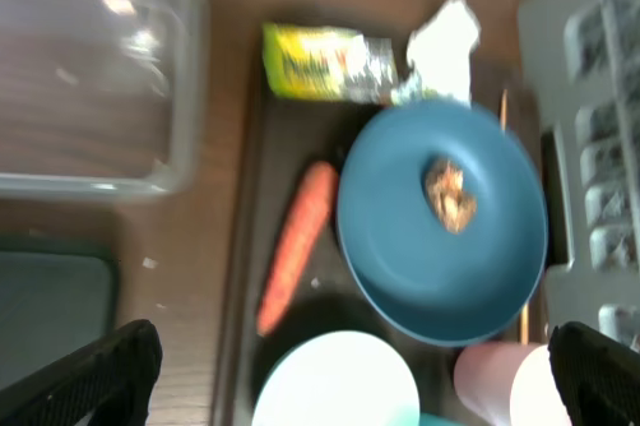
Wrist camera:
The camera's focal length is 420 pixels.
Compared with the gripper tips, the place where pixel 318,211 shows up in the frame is higher.
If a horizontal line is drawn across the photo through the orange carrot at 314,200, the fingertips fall below it.
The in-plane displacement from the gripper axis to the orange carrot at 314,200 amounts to 33 mm to the left and 69 mm down.
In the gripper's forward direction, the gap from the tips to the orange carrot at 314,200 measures 210 mm.
